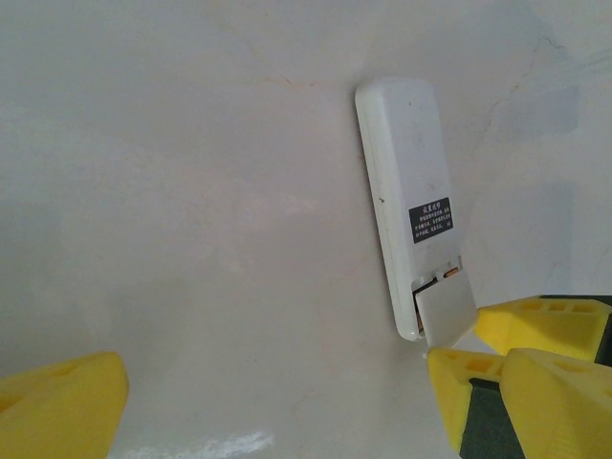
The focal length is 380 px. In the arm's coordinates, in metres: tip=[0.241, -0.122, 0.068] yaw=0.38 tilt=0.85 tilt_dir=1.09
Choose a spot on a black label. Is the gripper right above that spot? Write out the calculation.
Black label: pixel (430, 219)
Going straight down, the gripper lands at: (213, 334)
Offset right in the image ≈ 0.107 m
Offset up in the image ≈ 0.045 m
Image right, in the arm's axes = (cos(yaw), sin(yaw)) = (cos(0.38), sin(0.38)) = (0.929, 0.371)
Image up, in the arm's axes = (-sin(yaw), cos(yaw)) = (-0.371, 0.929)
Move = offset right * image right + offset up * image up = 0.107 * (0.929, 0.371) + 0.045 * (-0.371, 0.929) = (0.083, 0.082) m
Target = tip + move = (0.241, -0.122) + (0.083, 0.082) = (0.324, -0.040) m
Length of the move = sqrt(0.083^2 + 0.082^2) = 0.117 m
Lined up (within 0.02 m)? 0.117 >= 0.02, so no
